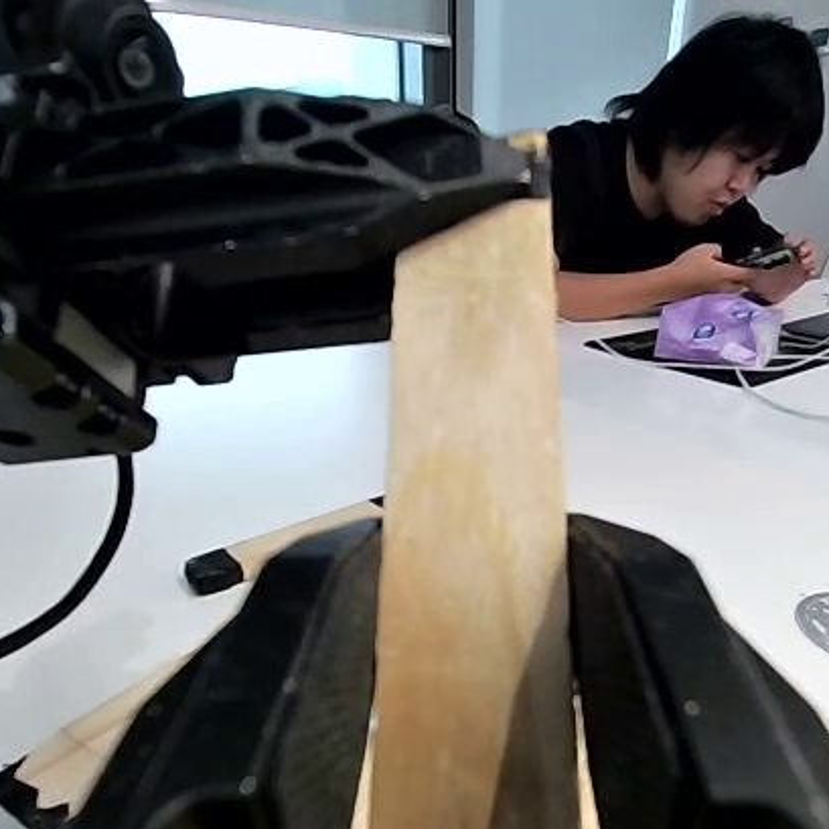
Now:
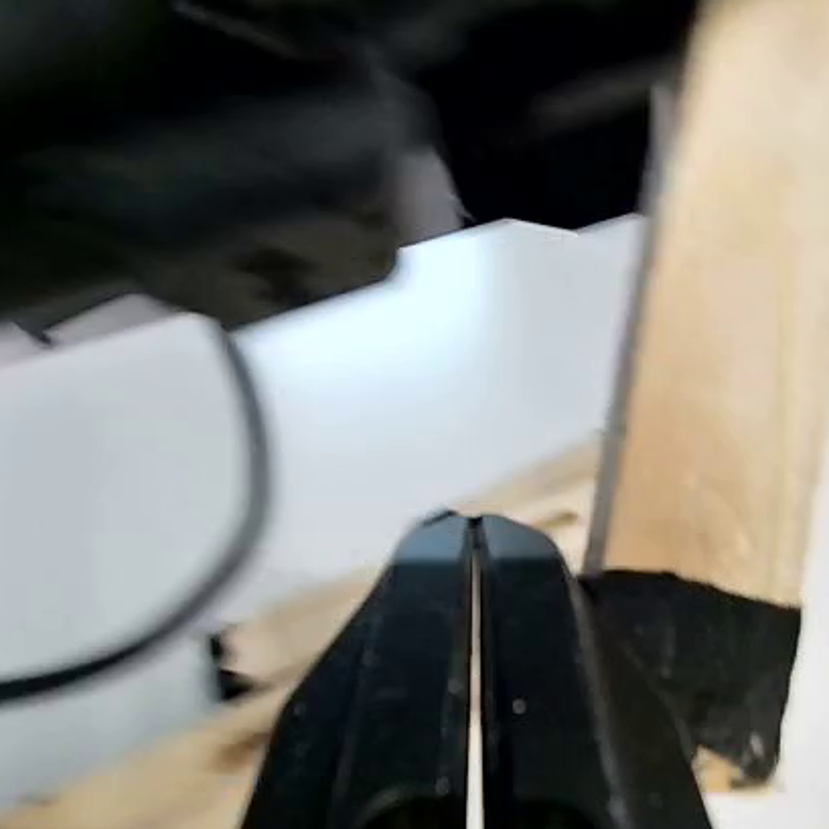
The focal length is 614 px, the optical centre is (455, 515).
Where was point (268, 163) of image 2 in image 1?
moved
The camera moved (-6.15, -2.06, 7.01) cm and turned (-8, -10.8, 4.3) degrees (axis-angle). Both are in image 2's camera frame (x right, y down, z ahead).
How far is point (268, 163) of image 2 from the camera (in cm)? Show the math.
In image 1: it moved, so can't triangulate
Estimated depth ~ 6.2 cm
